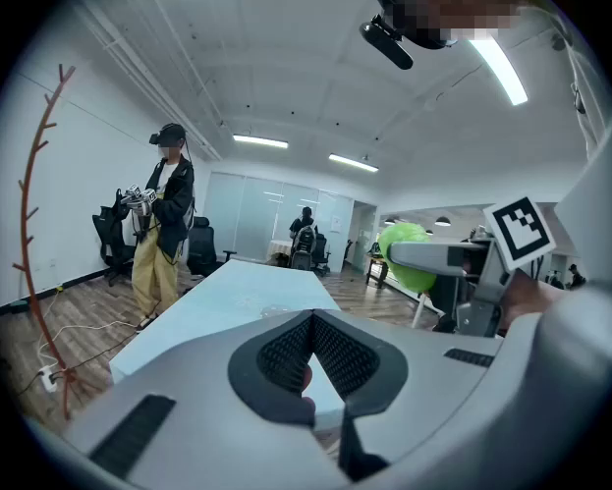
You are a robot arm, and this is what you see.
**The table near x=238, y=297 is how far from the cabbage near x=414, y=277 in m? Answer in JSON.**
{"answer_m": 0.77}

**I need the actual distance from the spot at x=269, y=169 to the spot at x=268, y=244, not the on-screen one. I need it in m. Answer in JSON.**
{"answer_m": 2.05}

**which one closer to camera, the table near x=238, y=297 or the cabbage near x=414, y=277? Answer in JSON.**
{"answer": "cabbage"}

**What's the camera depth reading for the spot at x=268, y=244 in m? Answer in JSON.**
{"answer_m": 3.95}

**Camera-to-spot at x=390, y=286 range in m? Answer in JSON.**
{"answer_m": 3.72}

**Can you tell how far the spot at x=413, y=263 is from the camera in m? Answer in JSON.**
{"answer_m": 0.13}

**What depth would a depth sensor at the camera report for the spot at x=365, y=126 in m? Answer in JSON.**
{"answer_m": 2.65}

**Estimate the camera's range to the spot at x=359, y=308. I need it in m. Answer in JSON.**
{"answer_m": 2.24}

